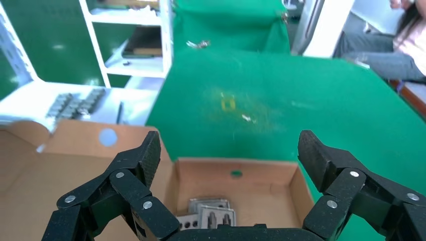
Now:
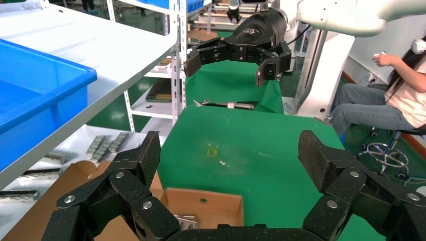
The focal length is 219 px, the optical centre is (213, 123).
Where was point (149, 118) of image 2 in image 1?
[130, 77]
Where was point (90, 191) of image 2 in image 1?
on the gripper
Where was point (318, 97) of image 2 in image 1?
[320, 47]
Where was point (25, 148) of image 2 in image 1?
out of view
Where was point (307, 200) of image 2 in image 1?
[375, 161]
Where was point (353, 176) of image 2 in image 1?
on the gripper
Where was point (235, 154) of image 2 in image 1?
[261, 105]
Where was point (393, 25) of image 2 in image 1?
out of view
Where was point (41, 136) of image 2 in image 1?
out of view
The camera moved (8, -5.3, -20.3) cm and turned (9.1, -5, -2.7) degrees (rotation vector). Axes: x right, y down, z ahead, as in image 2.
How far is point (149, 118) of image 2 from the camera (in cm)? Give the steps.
Match in image 1: (130, 77)
Lens distortion: small
With the camera's turn undone = (130, 77) rotated by (-9.1, 5, 2.7) degrees = (154, 110)
Shift in y = 110 - 118 = -8 px, too small to triangulate
Depth: about 202.0 cm
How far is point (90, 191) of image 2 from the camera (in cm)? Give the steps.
Match in image 1: it moves with the camera, so can't triangulate
Depth: about 9.7 cm
